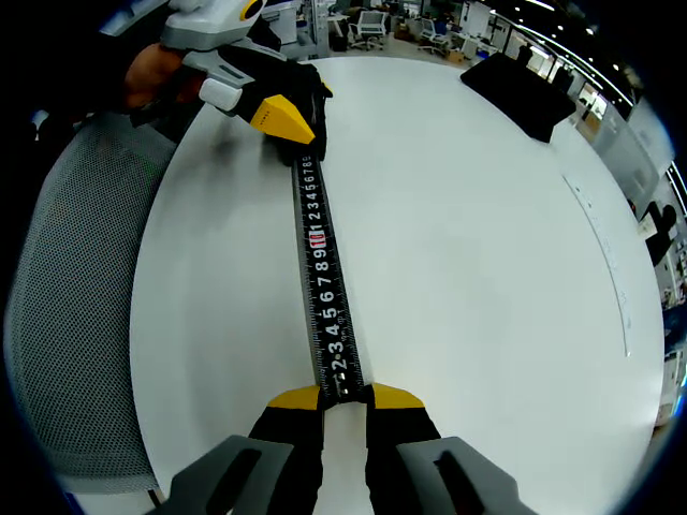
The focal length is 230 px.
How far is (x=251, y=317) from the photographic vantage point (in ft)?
0.471

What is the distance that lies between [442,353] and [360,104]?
0.294 metres

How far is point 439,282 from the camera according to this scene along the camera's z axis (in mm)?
149

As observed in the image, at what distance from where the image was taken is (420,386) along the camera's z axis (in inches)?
4.93

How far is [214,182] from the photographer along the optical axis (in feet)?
0.632

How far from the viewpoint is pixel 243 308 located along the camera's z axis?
0.146 meters

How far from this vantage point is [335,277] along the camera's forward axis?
13.0cm

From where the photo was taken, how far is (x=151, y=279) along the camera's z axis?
155mm

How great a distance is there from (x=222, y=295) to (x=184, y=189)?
148mm

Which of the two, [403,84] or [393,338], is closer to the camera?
[393,338]

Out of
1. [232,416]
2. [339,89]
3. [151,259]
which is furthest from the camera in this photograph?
[339,89]

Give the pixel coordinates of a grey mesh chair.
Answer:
(74, 321)

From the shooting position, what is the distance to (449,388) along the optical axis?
0.123 metres

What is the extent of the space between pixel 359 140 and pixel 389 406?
22.8 cm

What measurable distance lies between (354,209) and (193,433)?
0.219m

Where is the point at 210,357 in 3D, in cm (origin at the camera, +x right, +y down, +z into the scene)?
(-9.5, 6.1, 13.3)

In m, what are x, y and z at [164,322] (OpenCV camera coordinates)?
(-0.150, 0.041, 0.141)

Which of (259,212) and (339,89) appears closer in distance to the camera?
(259,212)
